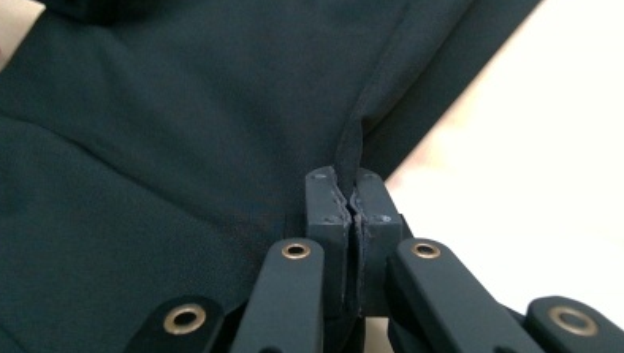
<question>What is the distance between the camera and the surface at [29, 193]? (Unit: cm)</question>
<answer>17 centimetres</answer>
<question>What is the distance between the camera and the black garment @ [173, 144]? (Unit: cm)</question>
<answer>16 centimetres</answer>
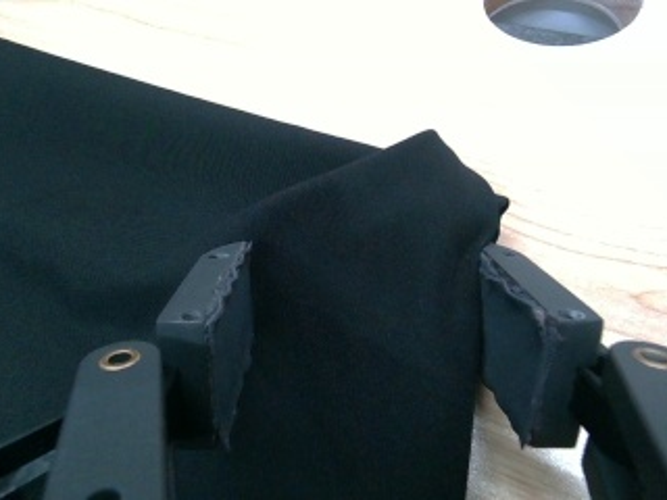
<question>What is the distance between the camera and the cloth @ [369, 313]? (Unit: cm)</question>
<answer>10 centimetres</answer>
<question>What is the distance between the camera and the surface at [186, 101]? (Unit: cm)</question>
<answer>16 centimetres</answer>
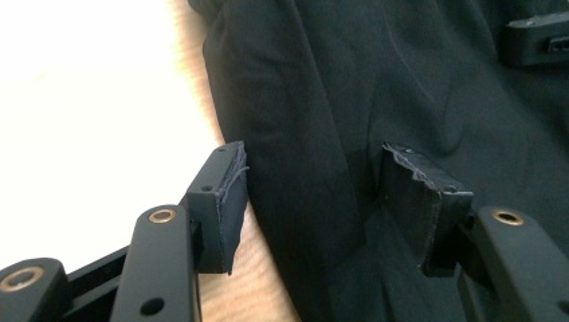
<question>What is the distance between the camera and the black garment @ [403, 86]? (Unit: cm)</question>
<answer>13 centimetres</answer>
<question>What is the distance between the camera and the surface at [73, 71]? (Unit: cm)</question>
<answer>11 centimetres</answer>
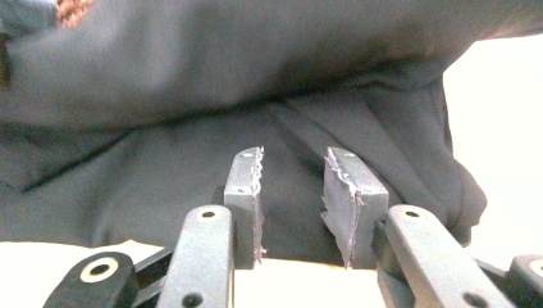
<question>What is the distance between the camera and the surface at [342, 136]? (Unit: cm)</question>
<answer>13 centimetres</answer>
<question>What is the distance between the camera and the surface at [129, 182]? (Unit: cm)</question>
<answer>15 centimetres</answer>
